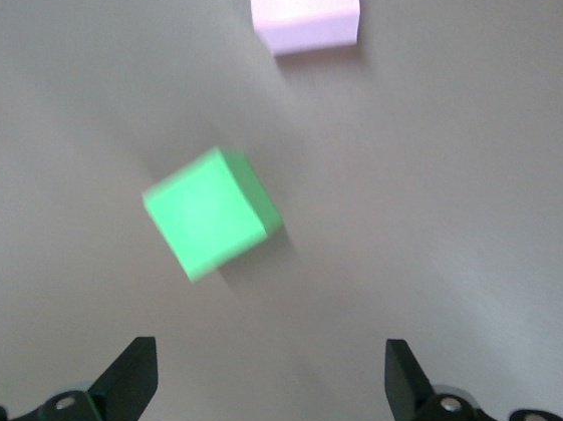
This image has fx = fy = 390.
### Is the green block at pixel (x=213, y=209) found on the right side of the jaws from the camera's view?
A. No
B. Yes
A.

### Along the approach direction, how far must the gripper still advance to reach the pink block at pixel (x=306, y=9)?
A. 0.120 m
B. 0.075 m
B.

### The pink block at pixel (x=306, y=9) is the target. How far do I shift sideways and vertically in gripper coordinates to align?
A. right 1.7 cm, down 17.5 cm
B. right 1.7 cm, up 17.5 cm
B.

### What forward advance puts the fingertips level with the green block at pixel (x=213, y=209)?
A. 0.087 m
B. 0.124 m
A.

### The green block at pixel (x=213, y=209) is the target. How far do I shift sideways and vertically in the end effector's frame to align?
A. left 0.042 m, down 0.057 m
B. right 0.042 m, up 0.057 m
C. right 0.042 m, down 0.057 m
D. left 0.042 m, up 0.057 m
D.

